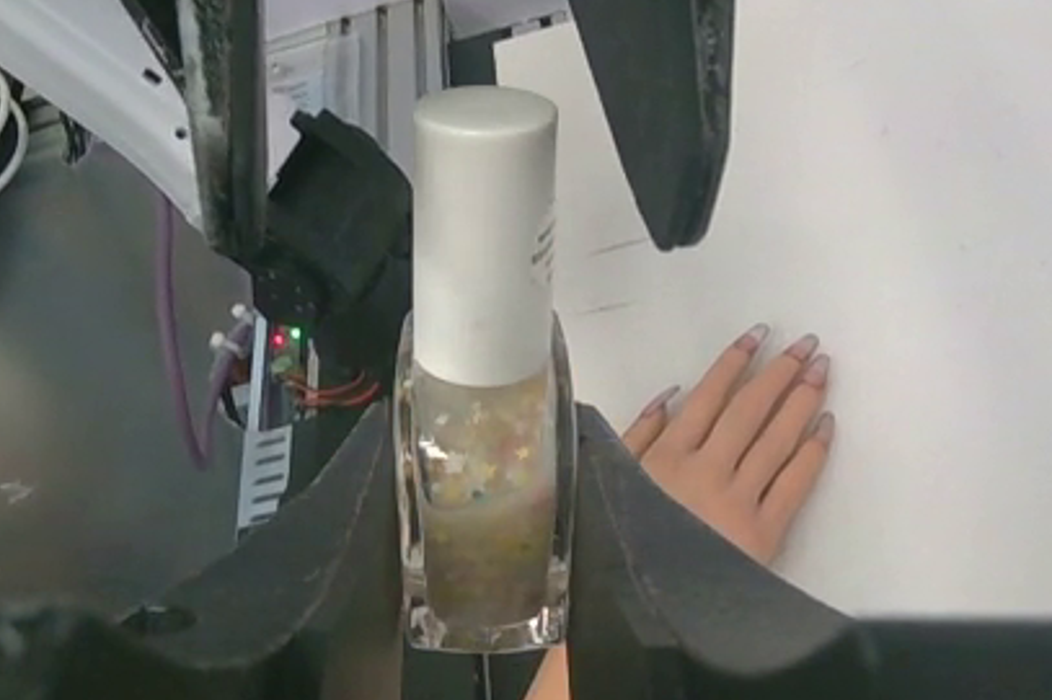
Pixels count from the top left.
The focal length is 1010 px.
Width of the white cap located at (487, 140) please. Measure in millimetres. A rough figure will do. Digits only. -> 15
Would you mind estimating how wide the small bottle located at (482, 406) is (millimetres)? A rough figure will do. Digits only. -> 20
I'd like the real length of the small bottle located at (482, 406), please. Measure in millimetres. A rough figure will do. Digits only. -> 65
